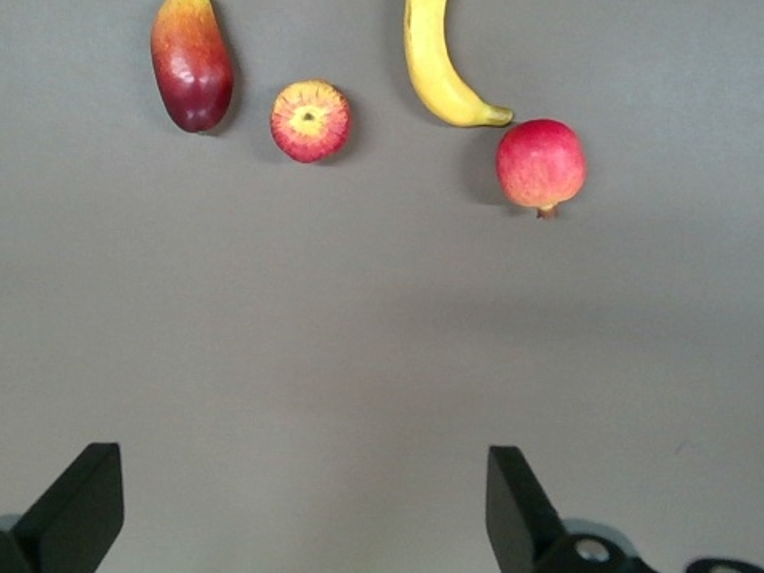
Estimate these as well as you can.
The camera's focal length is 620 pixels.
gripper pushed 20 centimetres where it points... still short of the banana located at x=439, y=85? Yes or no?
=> Yes.
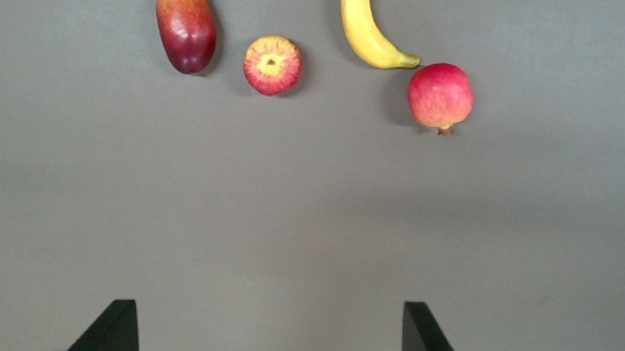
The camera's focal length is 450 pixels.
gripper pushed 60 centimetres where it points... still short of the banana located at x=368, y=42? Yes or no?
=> No.
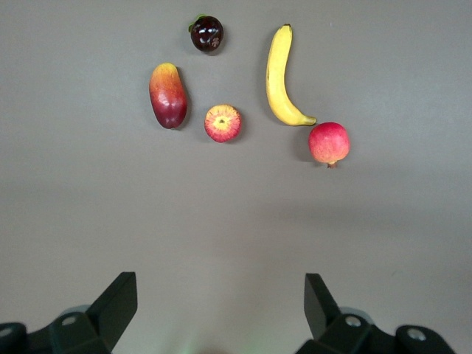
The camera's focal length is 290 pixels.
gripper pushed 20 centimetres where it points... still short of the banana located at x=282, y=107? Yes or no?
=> Yes.
